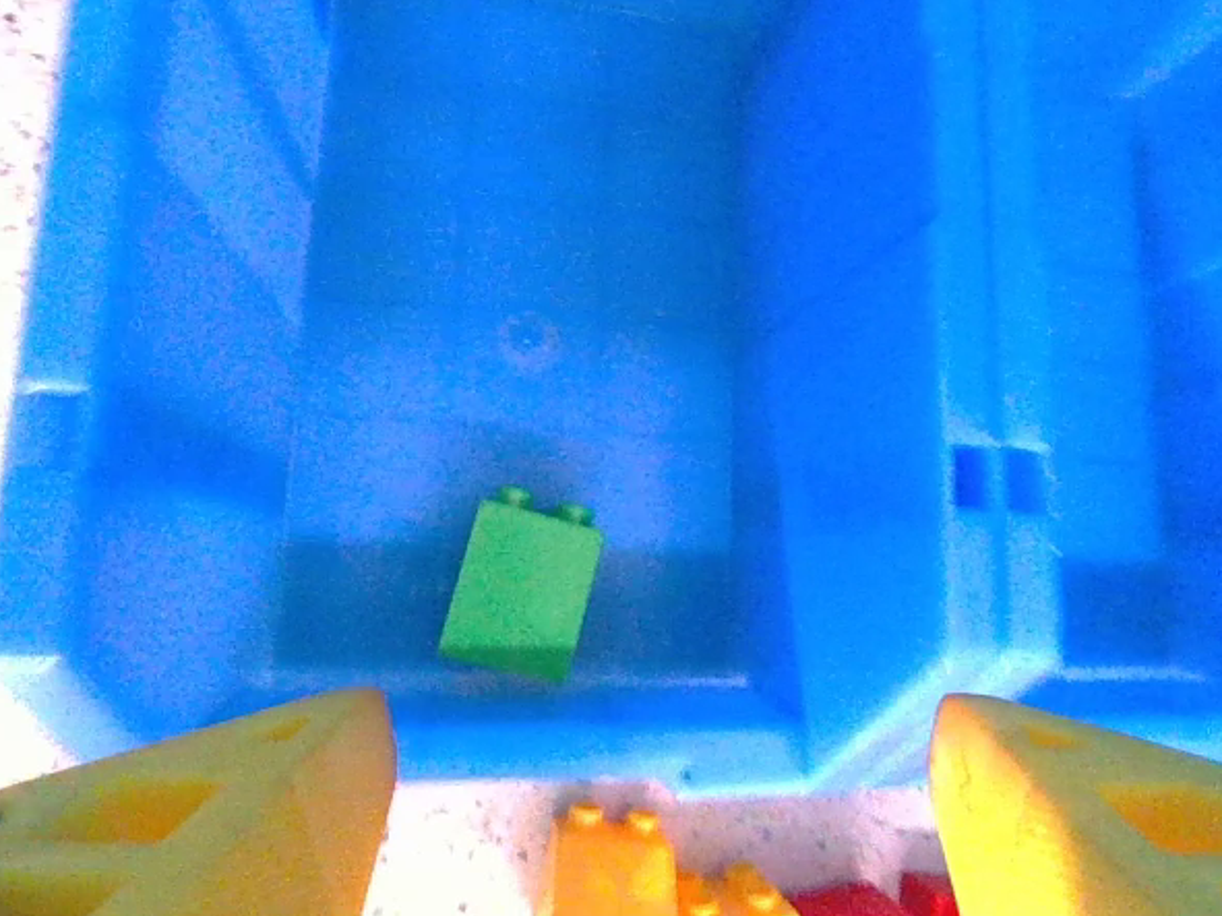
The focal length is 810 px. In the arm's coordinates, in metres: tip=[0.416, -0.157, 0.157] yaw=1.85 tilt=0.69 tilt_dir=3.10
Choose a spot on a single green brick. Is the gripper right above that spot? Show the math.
Single green brick: at (522, 584)
Where the gripper would land: (552, 659)
Error right in the image ≈ -0.008 m
Error up in the image ≈ 0.018 m
Image right, in the arm's axes = (cos(yaw), sin(yaw)) = (cos(1.85), sin(1.85)) = (-0.276, 0.961)
Image up, in the arm's axes = (-sin(yaw), cos(yaw)) = (-0.961, -0.276)
Move = error right × image right + error up × image up = -0.008 × (-0.276, 0.961) + 0.018 × (-0.961, -0.276) = (-0.015, -0.013) m
Goal = tip + move = (0.416, -0.157) + (-0.015, -0.013) = (0.401, -0.170) m
Length of the move = √((-0.015)² + (-0.013)²) = 0.01985 m
Lined up (within 0.02 m)? 0.01985 < 0.02, so yes
